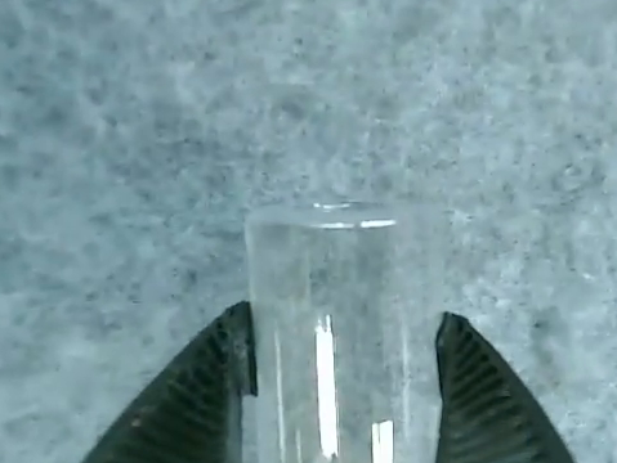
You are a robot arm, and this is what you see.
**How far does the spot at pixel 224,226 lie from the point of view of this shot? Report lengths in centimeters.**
13.7 cm.

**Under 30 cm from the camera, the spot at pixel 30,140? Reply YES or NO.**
YES

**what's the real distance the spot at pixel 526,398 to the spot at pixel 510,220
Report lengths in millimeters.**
Approximately 59 mm.

